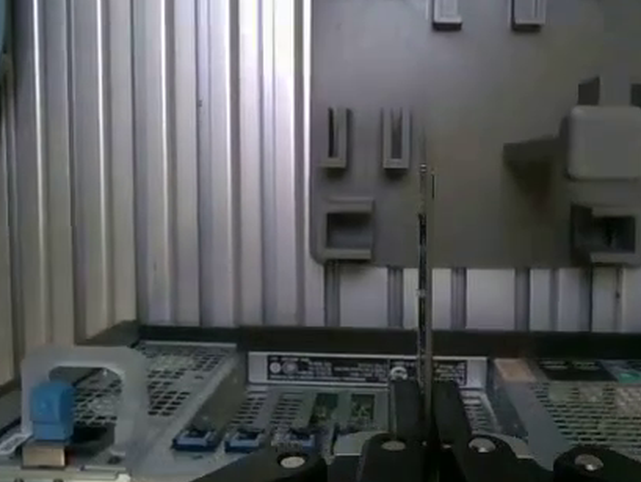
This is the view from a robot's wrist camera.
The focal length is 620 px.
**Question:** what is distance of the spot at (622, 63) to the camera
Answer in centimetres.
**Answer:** Close to 34.7 centimetres.

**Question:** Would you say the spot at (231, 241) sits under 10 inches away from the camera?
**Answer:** No

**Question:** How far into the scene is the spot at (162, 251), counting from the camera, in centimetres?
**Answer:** Somewhere near 39.3 centimetres.

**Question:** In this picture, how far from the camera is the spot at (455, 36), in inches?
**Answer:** Looks like 14.0 inches.

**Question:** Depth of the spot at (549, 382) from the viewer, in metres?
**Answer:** The depth is 0.319 metres.

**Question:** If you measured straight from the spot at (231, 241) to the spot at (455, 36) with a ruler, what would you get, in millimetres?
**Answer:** I'd say 183 millimetres.

